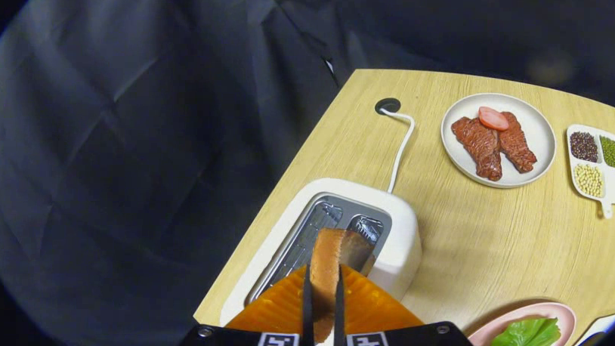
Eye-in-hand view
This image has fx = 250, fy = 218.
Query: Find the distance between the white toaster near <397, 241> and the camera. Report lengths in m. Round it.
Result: Around 0.17 m.
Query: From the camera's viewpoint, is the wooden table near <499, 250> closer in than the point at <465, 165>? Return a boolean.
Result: True
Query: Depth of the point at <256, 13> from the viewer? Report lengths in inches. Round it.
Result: Its depth is about 25 in.
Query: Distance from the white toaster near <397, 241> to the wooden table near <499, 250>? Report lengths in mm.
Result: It comes to 205 mm.
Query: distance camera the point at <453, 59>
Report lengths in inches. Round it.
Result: It's about 21 in away.
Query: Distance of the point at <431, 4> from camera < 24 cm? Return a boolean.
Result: False
